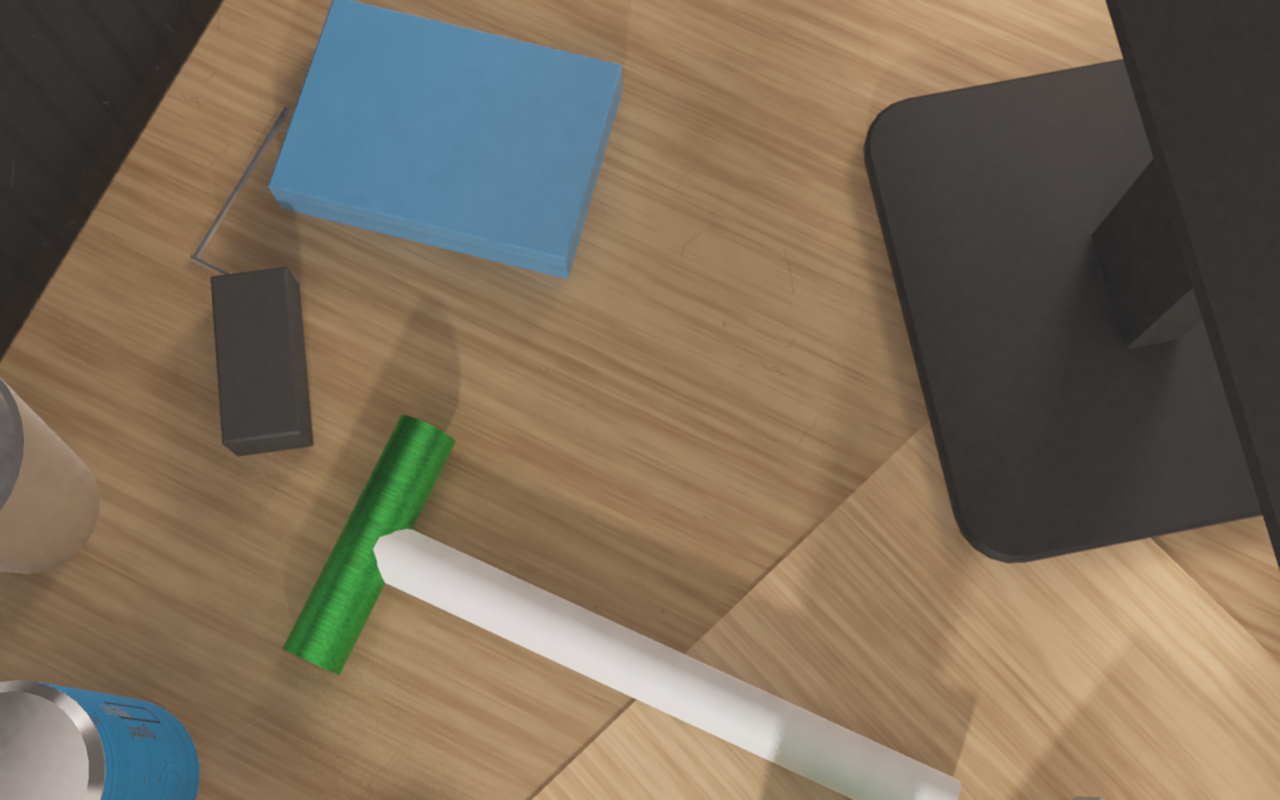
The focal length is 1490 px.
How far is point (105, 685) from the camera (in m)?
0.64
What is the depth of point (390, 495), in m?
0.63
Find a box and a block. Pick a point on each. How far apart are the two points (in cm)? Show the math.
Box: pixel (448, 137), depth ≈ 67.0 cm
Block: pixel (261, 362), depth ≈ 64.5 cm
Difference in the image plane ≈ 12.8 cm
Depth difference = 67.0 − 64.5 = 2.5 cm
Distance = √(difference in the image plane² + depth difference²) = √(12.8² + 2.5²) = 13.0 cm
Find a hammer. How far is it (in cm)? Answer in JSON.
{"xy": [569, 634], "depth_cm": 61.5}
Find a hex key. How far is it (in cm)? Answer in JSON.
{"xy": [233, 196], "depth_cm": 69.0}
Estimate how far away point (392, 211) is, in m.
0.66
